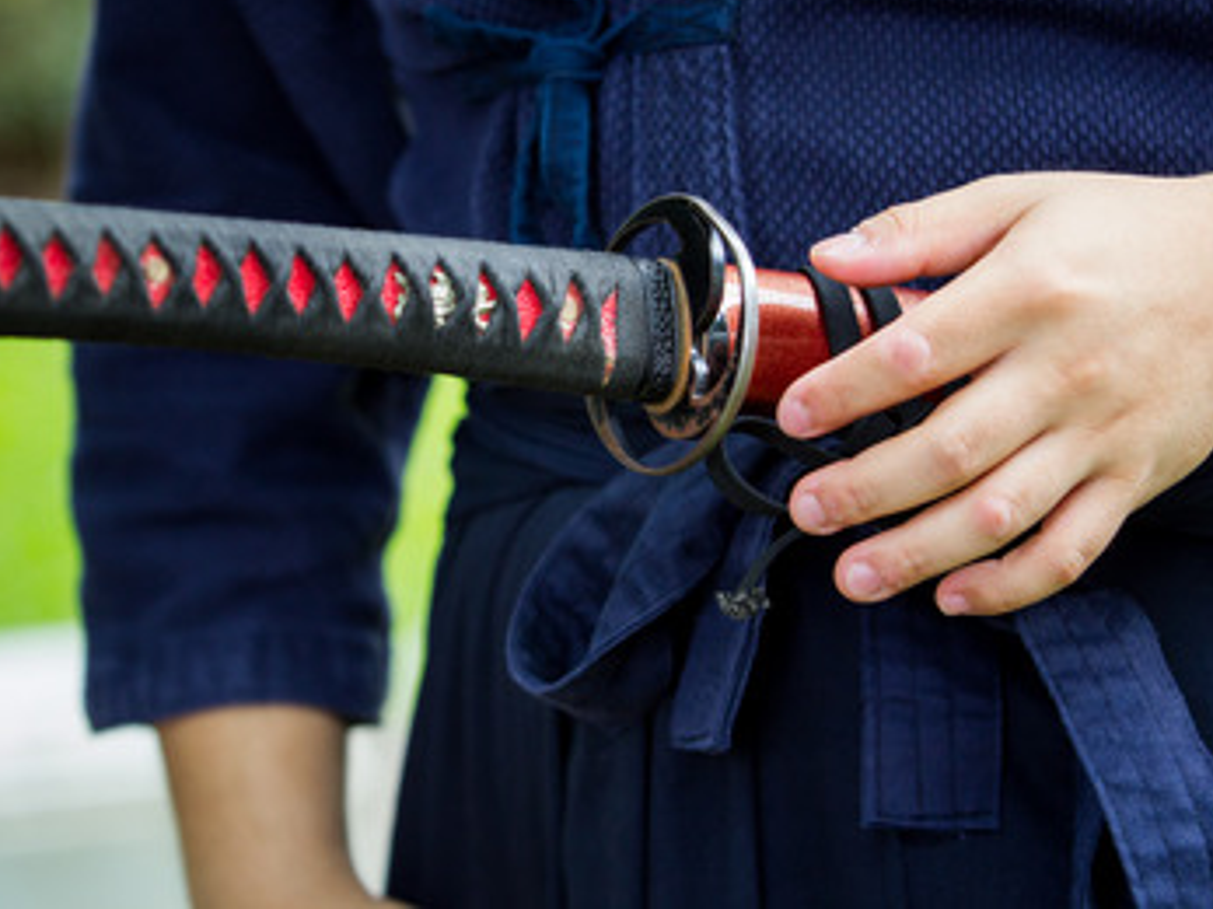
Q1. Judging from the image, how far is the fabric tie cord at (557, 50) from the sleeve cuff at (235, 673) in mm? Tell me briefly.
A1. About 299 millimeters apart.

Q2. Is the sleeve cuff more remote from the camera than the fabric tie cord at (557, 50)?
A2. yes

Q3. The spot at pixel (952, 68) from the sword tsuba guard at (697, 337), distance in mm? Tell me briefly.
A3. 151 millimeters

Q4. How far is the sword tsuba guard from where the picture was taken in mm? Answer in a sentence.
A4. It's roughly 884 millimeters from the lens.

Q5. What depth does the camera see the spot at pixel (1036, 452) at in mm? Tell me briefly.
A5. Maybe 884 millimeters.

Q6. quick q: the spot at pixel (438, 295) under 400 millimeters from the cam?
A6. no

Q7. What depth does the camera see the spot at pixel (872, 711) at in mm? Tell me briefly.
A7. Close to 955 millimeters.

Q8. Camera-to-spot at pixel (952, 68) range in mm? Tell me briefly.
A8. Around 969 millimeters.

